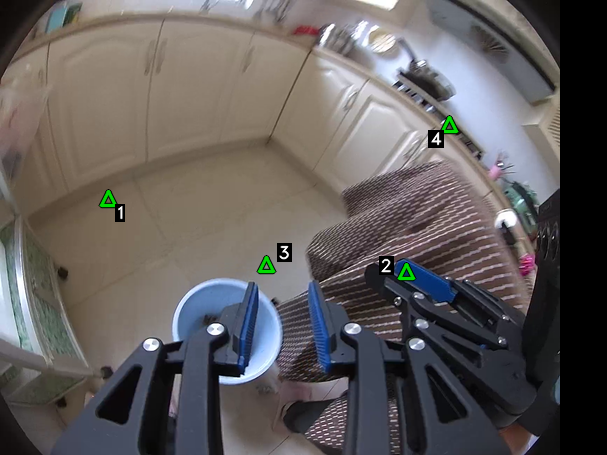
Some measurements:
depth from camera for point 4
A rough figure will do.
29 inches.
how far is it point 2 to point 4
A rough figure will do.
43 inches.
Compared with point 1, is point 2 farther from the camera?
No.
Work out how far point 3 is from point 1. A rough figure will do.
31 inches.
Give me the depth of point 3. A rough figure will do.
35 inches.
